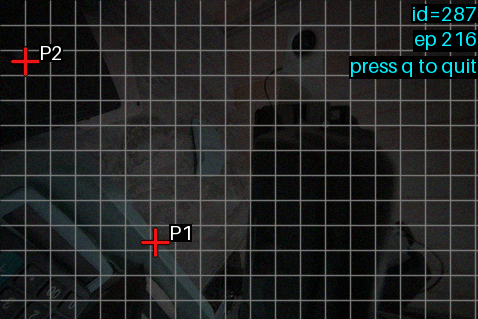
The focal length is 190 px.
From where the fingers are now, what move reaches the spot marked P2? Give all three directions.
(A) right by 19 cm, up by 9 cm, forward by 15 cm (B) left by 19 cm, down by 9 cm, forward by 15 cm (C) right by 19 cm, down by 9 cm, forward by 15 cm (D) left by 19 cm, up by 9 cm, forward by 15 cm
D
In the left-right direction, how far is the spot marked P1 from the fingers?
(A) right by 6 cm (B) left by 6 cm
B
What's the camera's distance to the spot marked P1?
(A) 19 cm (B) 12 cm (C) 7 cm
A
